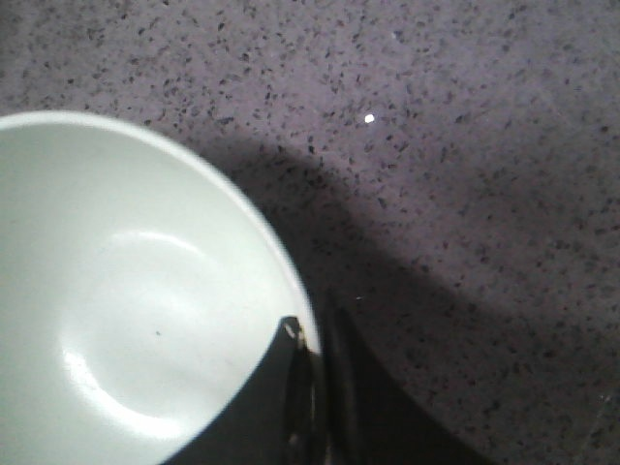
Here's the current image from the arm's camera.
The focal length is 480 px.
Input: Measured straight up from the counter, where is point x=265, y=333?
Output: ~2.1 cm
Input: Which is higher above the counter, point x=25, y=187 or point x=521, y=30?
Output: point x=25, y=187
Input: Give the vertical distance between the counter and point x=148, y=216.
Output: ~2.7 cm
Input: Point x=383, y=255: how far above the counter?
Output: ~0.0 cm
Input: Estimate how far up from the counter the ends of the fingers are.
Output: ~4.5 cm
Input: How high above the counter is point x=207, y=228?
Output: ~2.8 cm
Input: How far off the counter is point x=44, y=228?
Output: ~3.3 cm
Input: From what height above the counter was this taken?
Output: ~16.3 cm
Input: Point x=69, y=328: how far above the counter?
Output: ~1.7 cm
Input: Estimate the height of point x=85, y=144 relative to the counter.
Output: ~5.5 cm
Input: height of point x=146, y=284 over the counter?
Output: ~1.6 cm
